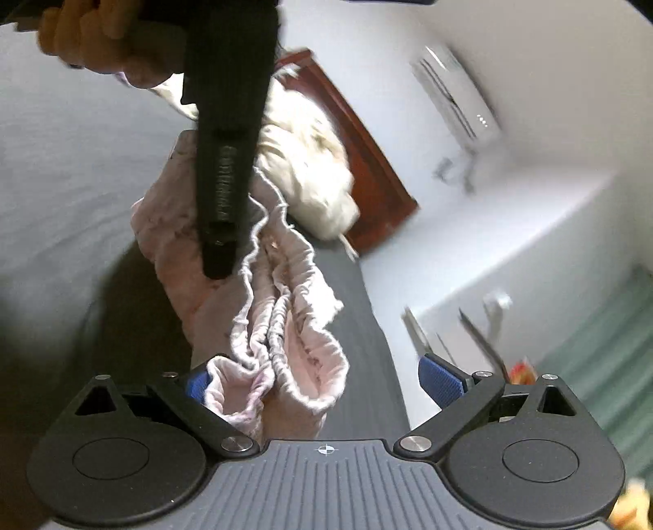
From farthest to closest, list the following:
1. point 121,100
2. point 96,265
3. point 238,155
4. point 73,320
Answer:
point 121,100 > point 96,265 > point 73,320 > point 238,155

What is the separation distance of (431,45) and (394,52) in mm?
292

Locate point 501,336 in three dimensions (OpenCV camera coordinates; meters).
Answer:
(0.791, 0.246, 1.206)

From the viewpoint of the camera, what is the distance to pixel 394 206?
2.060m

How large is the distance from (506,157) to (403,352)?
1.887 meters

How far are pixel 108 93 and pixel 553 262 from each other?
1.559m

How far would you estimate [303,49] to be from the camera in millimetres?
1678

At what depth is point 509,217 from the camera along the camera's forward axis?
132.8 centimetres

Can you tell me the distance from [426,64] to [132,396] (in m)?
2.334

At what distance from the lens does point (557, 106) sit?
3.689 ft

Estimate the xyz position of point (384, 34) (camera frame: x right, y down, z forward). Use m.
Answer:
(0.420, -1.785, 1.645)

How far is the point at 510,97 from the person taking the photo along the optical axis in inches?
57.14

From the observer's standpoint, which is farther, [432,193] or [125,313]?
[432,193]

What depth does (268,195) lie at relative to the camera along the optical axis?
0.553 feet

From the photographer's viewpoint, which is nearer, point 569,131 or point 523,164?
point 569,131

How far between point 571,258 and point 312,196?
3.973 feet

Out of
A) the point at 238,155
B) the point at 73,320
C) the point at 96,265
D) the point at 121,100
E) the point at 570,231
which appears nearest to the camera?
the point at 238,155

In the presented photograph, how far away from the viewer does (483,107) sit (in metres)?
1.721

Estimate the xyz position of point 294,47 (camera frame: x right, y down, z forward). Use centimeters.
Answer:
(-22.7, -165.7, 169.4)

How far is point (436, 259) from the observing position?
4.866ft

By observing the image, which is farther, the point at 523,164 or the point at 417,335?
the point at 523,164

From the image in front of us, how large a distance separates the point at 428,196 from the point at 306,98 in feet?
3.627

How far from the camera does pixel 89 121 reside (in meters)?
0.241
